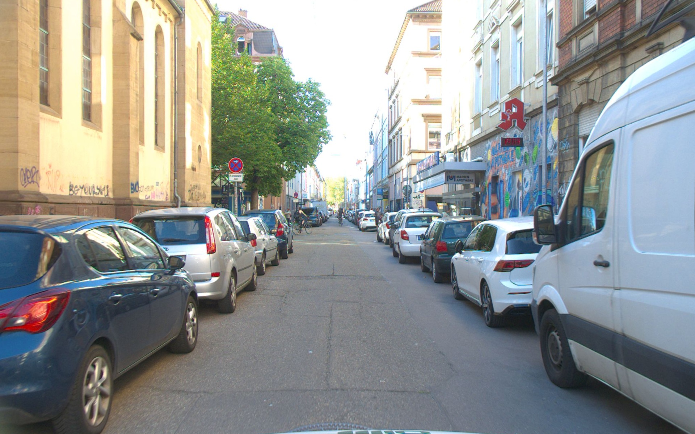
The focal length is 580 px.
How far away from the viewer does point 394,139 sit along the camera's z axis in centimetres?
5876

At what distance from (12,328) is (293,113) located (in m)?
40.2

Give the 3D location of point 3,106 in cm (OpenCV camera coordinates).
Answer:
(-662, -194, 1106)

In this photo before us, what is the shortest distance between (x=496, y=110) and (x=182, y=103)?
1227 centimetres

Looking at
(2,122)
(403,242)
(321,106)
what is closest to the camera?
(2,122)

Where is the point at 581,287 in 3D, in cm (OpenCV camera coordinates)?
(190, 59, 486)

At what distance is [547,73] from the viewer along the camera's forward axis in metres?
15.6

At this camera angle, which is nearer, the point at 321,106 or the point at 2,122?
the point at 2,122

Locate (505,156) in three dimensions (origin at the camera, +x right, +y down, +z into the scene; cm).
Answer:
(541, -192, 2075)

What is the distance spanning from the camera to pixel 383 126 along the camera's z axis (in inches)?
2835

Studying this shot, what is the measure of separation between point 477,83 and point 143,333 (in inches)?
873

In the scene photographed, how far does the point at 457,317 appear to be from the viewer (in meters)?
8.67

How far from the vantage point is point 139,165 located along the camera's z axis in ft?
58.5

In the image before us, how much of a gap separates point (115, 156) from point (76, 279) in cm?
1424

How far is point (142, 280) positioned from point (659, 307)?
391 centimetres

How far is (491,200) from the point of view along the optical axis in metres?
22.6

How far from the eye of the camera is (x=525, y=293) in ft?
25.0

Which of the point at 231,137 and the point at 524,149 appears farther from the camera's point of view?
the point at 231,137

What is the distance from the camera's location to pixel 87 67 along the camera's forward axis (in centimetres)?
1612

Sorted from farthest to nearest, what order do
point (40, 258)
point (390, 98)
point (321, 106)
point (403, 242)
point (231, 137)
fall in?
1. point (390, 98)
2. point (321, 106)
3. point (231, 137)
4. point (403, 242)
5. point (40, 258)

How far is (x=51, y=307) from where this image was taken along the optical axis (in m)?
3.59

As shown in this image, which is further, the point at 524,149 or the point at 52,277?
the point at 524,149

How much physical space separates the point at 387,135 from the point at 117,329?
6392 cm
